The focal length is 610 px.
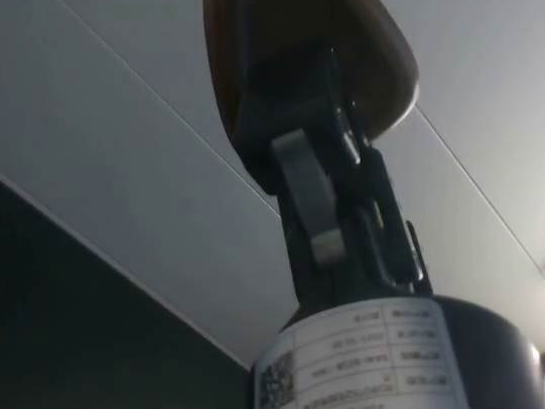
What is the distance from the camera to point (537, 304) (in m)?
1.758

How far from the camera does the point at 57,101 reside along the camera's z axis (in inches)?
51.03

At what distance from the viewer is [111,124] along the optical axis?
1337 mm

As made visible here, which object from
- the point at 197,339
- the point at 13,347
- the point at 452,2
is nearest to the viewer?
the point at 452,2

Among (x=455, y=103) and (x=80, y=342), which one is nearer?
(x=455, y=103)

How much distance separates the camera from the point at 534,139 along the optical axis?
136.8cm

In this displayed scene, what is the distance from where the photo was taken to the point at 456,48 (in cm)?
123.5

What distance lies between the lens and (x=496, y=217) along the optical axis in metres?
1.537

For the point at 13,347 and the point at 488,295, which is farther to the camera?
the point at 488,295

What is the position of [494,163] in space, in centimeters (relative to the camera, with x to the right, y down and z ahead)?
(50.4, -9.3, 141.5)

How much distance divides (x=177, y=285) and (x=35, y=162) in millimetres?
504

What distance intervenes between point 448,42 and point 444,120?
181mm

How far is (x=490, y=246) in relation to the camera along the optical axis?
161.1 cm

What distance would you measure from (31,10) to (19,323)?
69.3 centimetres

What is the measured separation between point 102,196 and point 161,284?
327 millimetres

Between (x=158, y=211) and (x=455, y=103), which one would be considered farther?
(x=158, y=211)

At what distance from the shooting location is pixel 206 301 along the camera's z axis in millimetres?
1711

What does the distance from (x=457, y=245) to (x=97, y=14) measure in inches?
40.86

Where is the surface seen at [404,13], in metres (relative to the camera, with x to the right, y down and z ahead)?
(0.253, -0.367, 1.192)

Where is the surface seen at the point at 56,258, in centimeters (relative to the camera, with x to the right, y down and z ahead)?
(-52.8, 13.2, 149.8)

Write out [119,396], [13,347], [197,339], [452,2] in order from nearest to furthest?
1. [452,2]
2. [13,347]
3. [119,396]
4. [197,339]

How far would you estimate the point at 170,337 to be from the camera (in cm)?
173.0

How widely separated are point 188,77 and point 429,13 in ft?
1.607
